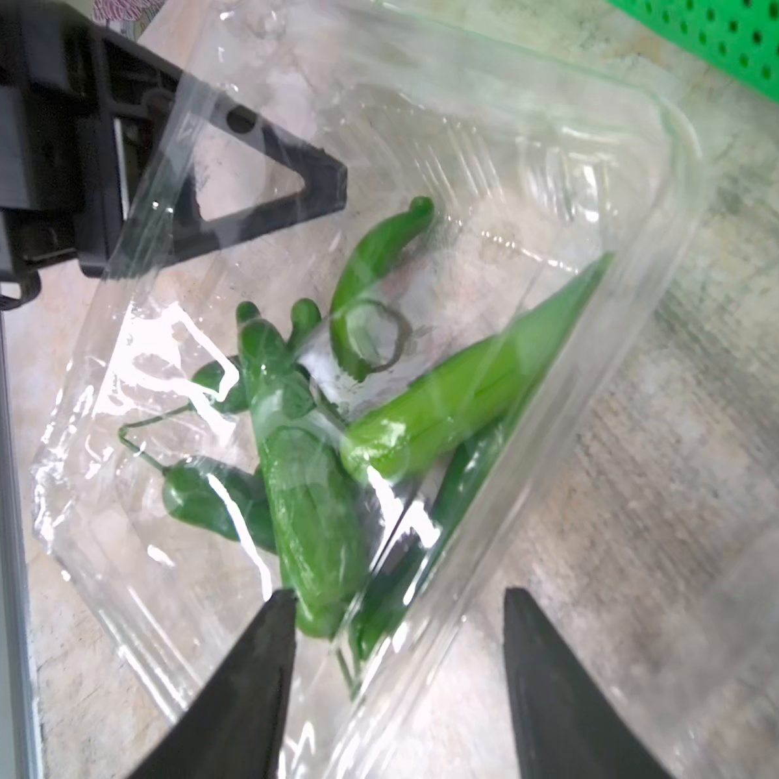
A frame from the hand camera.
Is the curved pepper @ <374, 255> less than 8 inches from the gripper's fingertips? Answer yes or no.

Yes.

